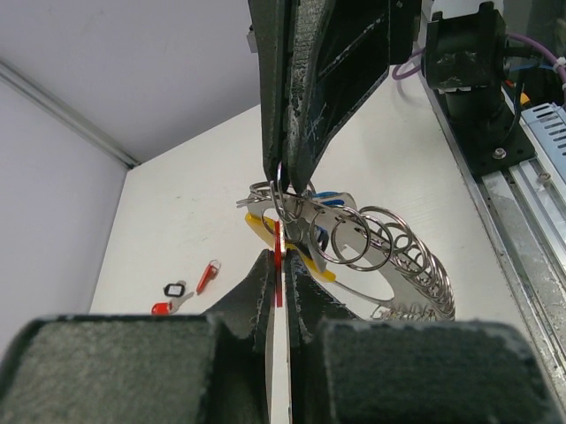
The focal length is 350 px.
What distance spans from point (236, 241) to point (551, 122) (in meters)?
0.456

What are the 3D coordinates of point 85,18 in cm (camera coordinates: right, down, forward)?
(-36.3, -36.1, 62.8)

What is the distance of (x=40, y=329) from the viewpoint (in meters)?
0.034

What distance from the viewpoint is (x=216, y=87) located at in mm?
754

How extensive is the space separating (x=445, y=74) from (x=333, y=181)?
8.27 inches

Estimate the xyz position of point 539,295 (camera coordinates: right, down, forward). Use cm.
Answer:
(24.9, 7.8, 33.4)

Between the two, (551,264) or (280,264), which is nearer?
(280,264)

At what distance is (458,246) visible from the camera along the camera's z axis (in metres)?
0.393

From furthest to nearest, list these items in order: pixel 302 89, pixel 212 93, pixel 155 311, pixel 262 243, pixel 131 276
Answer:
pixel 212 93
pixel 131 276
pixel 155 311
pixel 262 243
pixel 302 89

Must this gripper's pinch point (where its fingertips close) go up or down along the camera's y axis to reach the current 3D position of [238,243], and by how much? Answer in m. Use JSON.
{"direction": "down", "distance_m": 0.027}

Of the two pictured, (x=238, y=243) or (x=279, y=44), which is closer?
(x=279, y=44)

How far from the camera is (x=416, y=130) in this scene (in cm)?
49.8

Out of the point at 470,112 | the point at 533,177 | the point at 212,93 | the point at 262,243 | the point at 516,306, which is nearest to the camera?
the point at 516,306

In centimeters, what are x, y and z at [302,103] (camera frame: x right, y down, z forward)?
(0.6, -3.5, 10.9)

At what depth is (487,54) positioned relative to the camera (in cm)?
34.6

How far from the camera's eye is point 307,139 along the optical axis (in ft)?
0.375

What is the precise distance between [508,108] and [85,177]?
83.5cm

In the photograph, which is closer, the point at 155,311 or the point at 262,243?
the point at 262,243

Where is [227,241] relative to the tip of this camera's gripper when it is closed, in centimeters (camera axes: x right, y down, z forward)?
(-9.3, 2.6, 43.3)

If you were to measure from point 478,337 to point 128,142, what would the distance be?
0.974m

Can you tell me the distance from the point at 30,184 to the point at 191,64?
0.404 metres

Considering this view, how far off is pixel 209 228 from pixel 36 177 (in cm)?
39.3

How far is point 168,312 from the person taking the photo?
1.860 ft

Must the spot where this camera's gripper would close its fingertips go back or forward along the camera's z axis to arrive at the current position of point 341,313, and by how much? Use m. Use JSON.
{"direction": "back", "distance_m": 0.068}

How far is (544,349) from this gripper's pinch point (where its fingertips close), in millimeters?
308

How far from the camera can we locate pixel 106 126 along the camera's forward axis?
844 mm

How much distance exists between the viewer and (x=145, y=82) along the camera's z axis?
0.741m
